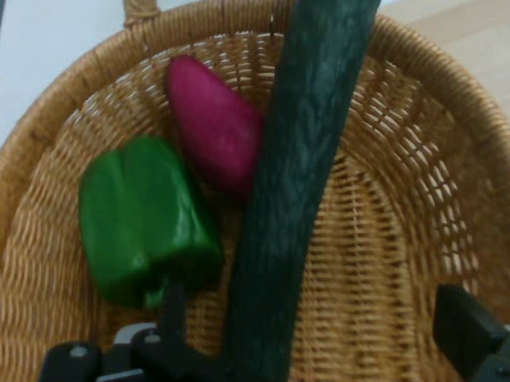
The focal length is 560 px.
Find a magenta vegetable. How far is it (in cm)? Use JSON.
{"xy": [214, 125], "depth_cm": 28.8}
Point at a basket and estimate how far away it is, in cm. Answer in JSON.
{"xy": [20, 254], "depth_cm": 29.1}
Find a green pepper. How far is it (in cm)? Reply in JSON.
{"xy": [144, 218], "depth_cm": 27.1}
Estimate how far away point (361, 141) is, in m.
0.32
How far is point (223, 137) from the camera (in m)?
0.28
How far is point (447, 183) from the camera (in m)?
0.28
